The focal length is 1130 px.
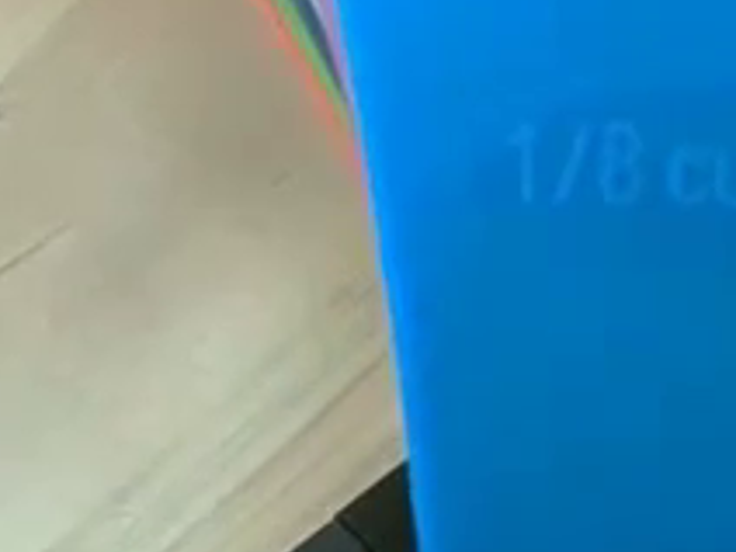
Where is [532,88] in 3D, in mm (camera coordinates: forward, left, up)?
(51, -8, 9)

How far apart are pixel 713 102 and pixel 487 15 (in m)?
0.01

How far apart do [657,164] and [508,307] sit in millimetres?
10

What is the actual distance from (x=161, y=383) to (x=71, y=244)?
2.1 centimetres

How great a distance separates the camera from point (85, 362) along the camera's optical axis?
15.6cm

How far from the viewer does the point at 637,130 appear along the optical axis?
0.162ft

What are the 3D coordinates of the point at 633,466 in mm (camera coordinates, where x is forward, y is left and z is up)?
(55, -13, -10)

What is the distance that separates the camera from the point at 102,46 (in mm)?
143

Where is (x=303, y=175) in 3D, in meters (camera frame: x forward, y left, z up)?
(0.143, 0.007, 0.012)

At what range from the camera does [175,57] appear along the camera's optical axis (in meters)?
0.14

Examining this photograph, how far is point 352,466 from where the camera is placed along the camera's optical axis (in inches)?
6.04

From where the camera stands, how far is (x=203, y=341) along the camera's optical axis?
0.15m

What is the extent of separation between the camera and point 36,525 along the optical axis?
0.17m

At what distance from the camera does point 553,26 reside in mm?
50

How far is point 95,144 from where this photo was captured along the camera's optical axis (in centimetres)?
14.7
